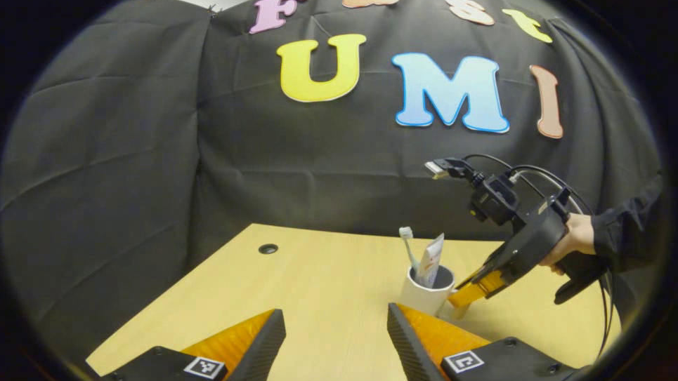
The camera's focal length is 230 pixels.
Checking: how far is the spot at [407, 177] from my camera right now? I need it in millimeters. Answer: 773
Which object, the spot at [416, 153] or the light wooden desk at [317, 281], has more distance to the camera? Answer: spot at [416, 153]
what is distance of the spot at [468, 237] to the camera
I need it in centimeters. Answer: 76.7
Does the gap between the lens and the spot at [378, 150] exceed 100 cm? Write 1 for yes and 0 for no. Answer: 0
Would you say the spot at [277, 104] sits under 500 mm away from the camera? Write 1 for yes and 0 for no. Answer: 0
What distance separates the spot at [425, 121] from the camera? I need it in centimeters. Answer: 71.9
